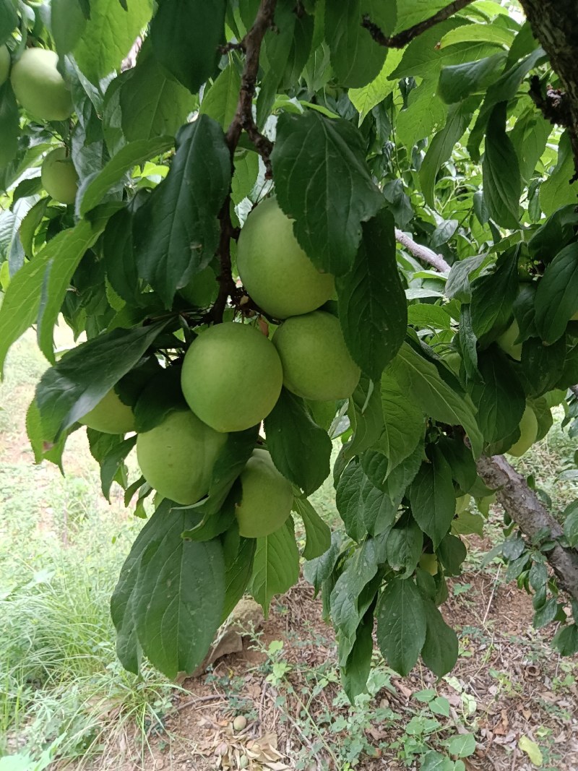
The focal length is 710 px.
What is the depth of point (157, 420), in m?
0.332
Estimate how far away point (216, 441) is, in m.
0.342
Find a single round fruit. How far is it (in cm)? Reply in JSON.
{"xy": [278, 264], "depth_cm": 31.6}
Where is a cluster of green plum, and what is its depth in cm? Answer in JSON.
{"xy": [246, 377], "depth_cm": 30.9}
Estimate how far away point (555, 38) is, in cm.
35.5
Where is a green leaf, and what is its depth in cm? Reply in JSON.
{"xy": [185, 210], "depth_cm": 31.0}
